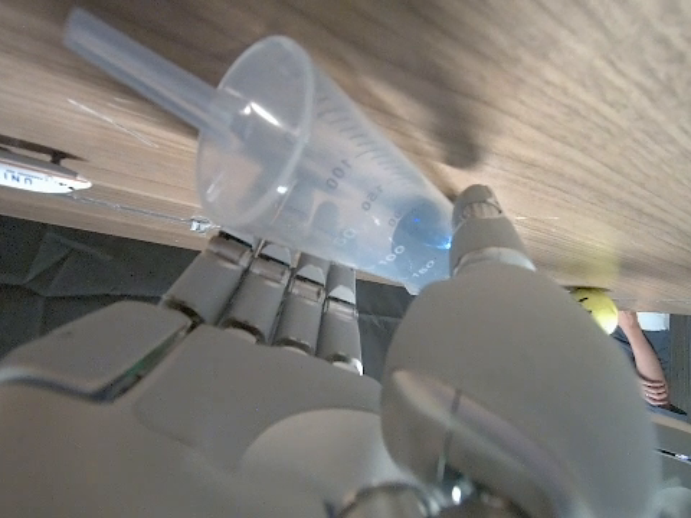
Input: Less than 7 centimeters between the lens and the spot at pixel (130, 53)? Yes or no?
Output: no
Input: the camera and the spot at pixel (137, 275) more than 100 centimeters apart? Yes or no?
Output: no
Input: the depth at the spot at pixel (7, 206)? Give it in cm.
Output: 37.4 centimeters
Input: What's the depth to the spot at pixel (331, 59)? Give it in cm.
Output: 9.1 centimeters
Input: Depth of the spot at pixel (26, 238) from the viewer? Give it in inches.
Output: 18.7 inches
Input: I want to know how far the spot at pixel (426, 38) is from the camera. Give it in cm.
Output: 8.2 centimeters
